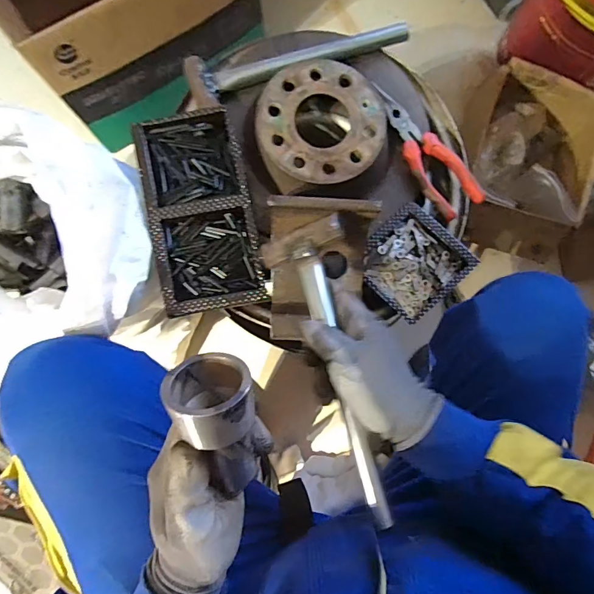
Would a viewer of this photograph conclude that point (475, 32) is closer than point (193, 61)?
No

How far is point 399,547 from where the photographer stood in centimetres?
29.4

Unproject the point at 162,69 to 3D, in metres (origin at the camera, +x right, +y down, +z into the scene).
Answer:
(-0.215, -0.373, 0.750)

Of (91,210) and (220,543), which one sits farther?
(91,210)

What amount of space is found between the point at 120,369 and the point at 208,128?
28.8 centimetres

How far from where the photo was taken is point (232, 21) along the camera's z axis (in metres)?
0.750

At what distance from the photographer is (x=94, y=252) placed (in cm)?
44.1

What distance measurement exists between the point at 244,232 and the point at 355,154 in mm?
157

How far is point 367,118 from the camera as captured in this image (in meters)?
0.484

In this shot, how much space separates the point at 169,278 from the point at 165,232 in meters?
0.052

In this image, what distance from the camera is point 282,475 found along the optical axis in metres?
0.776

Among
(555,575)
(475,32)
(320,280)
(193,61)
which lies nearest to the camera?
(555,575)

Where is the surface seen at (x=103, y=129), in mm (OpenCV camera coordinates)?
(-328, -283, 786)

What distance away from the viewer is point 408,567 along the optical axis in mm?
265

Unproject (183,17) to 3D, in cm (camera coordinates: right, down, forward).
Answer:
(-16.3, -41.8, 68.6)

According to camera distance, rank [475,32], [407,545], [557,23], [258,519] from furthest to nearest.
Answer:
[475,32], [557,23], [258,519], [407,545]

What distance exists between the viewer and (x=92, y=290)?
43.0 centimetres

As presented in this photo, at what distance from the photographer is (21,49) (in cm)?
60.0

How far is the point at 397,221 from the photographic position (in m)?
0.495

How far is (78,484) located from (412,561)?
0.319m

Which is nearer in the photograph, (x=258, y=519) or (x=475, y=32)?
(x=258, y=519)

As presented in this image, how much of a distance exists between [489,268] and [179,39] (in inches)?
28.09

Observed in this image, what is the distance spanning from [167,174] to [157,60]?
0.354 metres
